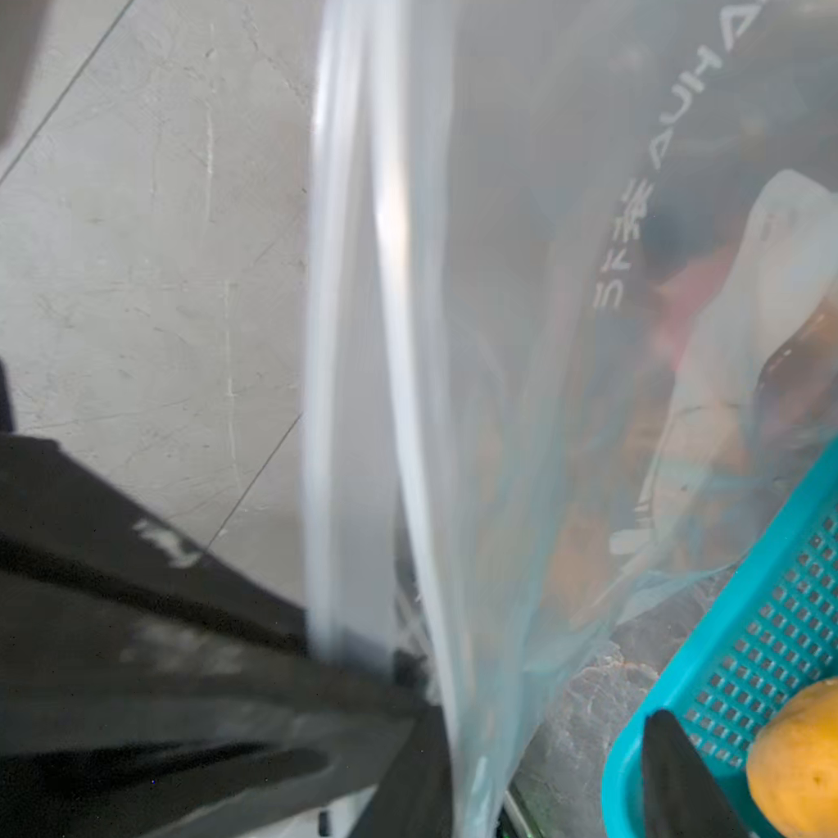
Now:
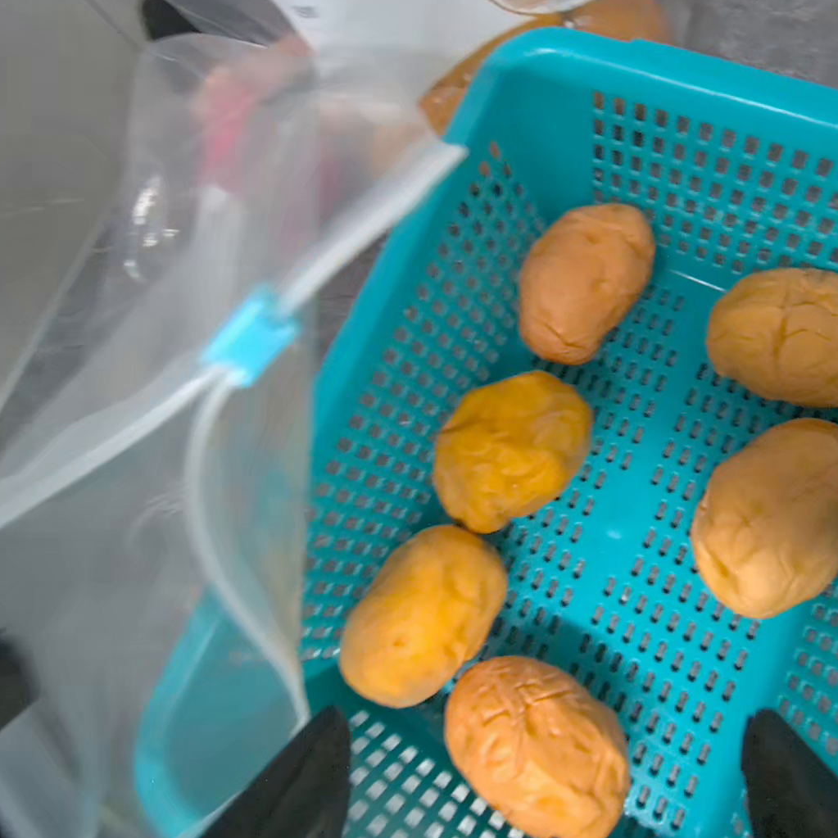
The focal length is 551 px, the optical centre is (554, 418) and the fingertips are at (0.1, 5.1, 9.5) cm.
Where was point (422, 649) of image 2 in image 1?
out of view
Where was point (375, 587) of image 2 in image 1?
[791, 715]
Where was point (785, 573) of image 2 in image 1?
out of view
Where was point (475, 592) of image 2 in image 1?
out of view
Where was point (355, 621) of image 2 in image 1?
[769, 740]
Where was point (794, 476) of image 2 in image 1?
out of view
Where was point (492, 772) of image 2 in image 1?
out of view
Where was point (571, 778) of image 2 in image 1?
out of view
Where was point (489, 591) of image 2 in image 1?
out of view
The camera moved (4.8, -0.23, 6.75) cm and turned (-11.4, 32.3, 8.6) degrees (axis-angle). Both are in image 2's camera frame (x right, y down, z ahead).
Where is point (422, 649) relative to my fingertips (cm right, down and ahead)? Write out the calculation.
In image 1: out of view, so can't triangulate
Estimated depth ≈ 25.0 cm
Right of the camera ≈ -6.0 cm
Down from the camera ≈ 9.8 cm
From the fingertips = (right, down, depth) - fingertips = (-6.0, 9.8, 25.0) - (0.1, 5.1, 9.5) = (-6.1, 4.7, 15.5) cm
Would closing now pinch that exact spot? no
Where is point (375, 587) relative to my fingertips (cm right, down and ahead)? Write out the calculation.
In image 1: (791, 715)
Lens distortion: small
With the camera's turn undone = (791, 715) rotated by (11.4, -32.3, -8.6) degrees = (489, 556)
Parallax in x = 489 - 375 = 114 px
Pixels from centre = 489 - 554 = -65 px
Depth = (focal length × move right - pixels from centre × move ahead) / parallax = (551 × 4.8 - (-65) × 6.75) / 114 = (2644.8 - (-438.75)) / 114 = 3083.55 / 114 = 27.0 cm
Right of the camera ≈ -8.8 cm
Down from the camera ≈ 7.8 cm
From the fingertips = (right, down, depth) - fingertips = (-8.8, 7.8, 27.0) - (0.1, 5.1, 9.5) = (-8.9, 2.7, 17.5) cm
Would closing now pinch that exact spot? no
